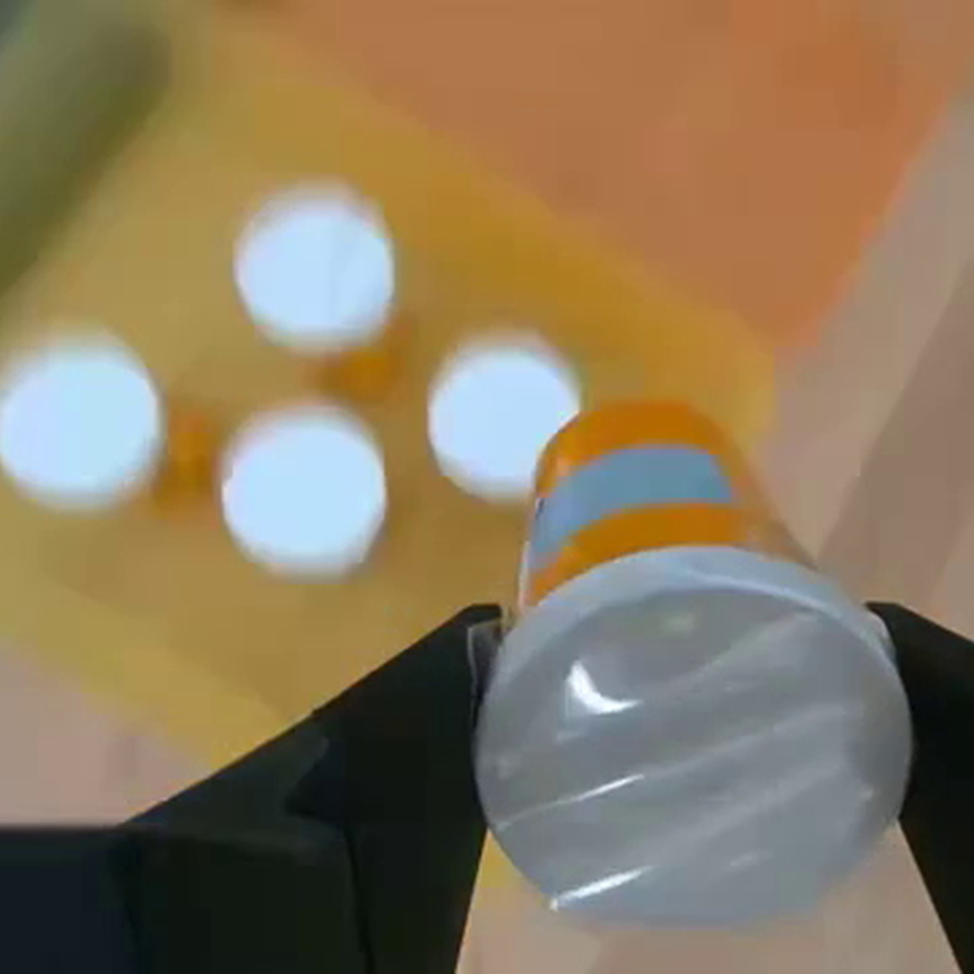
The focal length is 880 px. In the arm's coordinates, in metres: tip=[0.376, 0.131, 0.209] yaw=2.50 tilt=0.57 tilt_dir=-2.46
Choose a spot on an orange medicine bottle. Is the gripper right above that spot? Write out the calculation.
Orange medicine bottle: at (642, 501)
Going straight down, the gripper lands at: (688, 648)
Error right in the picture ~ -0.007 m
Error up in the picture ~ 0.016 m
Picture right, in the arm's axes = (cos(yaw), sin(yaw)) = (cos(2.50), sin(2.50)) = (-0.801, 0.598)
Picture up, in the arm's axes = (-sin(yaw), cos(yaw)) = (-0.598, -0.801)
Move = error right * picture right + error up * picture up = -0.007 * (-0.801, 0.598) + 0.016 * (-0.598, -0.801) = (-0.004, -0.017) m
Target = tip + move = (0.376, 0.131) + (-0.004, -0.017) = (0.372, 0.114) m
Distance to move = sqrt((-0.004)**2 + (-0.017)**2) = 0.017 m
Lined up (within 0.02 m)? 0.017 < 0.02, so yes
